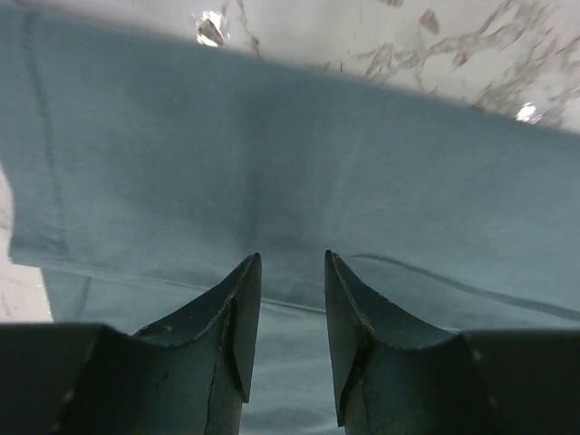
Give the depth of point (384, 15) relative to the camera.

12.7 centimetres, roughly.

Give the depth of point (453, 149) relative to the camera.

15.3 centimetres, roughly.

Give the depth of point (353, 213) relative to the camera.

16.7 centimetres, roughly.

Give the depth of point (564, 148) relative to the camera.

15.4 centimetres, roughly.

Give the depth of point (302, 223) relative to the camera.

16.9 centimetres, roughly.

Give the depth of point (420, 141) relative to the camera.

15.1 centimetres, roughly.

